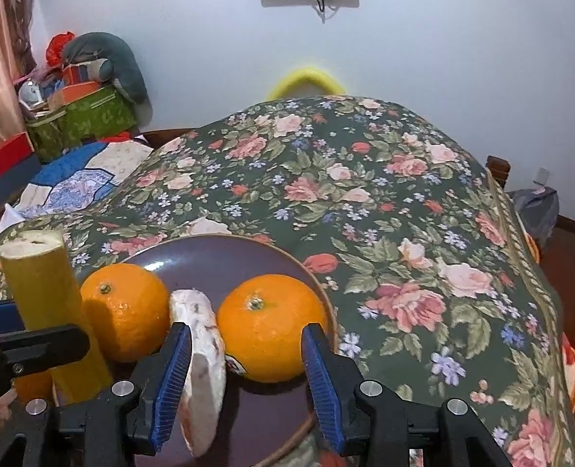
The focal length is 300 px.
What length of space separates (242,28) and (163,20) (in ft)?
1.400

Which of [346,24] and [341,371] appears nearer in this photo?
[341,371]

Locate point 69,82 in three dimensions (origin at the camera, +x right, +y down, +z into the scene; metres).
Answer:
(-1.081, -0.830, 1.111)

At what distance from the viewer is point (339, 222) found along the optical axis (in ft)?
0.970

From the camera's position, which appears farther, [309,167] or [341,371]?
[309,167]

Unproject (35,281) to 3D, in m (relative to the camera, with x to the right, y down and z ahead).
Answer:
(-0.101, 0.018, 0.089)

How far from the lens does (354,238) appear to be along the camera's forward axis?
0.281 meters

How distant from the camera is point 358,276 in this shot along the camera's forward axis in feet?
0.763

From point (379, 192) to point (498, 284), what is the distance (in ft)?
0.609

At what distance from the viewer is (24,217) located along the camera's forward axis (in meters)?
0.525

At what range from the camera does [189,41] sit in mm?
1194

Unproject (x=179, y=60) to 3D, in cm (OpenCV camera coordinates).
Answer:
(-50.6, -88.8, 126.6)

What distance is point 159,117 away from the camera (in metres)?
1.501

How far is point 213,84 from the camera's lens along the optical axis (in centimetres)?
132.8

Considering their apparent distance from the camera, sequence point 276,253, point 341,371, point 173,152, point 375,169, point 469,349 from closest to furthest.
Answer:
1. point 341,371
2. point 469,349
3. point 276,253
4. point 375,169
5. point 173,152

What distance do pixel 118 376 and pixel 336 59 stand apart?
4.396 ft

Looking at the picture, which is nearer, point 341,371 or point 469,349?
point 341,371

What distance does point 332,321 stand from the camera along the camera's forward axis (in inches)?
6.85

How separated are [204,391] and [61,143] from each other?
166.9 centimetres

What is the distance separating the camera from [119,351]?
146 mm

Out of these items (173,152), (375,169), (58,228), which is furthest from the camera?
(173,152)

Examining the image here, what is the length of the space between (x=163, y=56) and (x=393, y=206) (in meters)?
1.479
